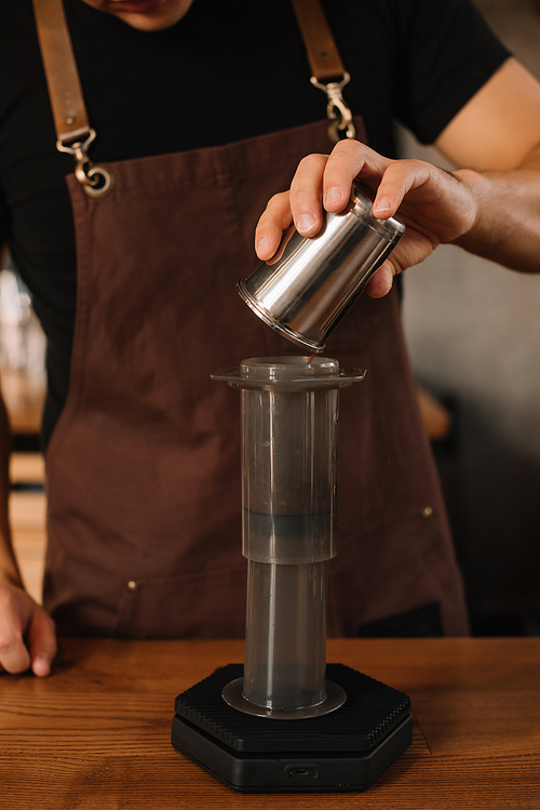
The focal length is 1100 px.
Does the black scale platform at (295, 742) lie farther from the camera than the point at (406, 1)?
No

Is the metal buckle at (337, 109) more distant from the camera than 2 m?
No

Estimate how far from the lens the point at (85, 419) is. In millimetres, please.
991 mm

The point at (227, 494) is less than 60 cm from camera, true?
No

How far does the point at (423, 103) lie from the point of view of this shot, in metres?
1.033 m

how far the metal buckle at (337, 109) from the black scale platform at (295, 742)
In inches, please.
21.8 in

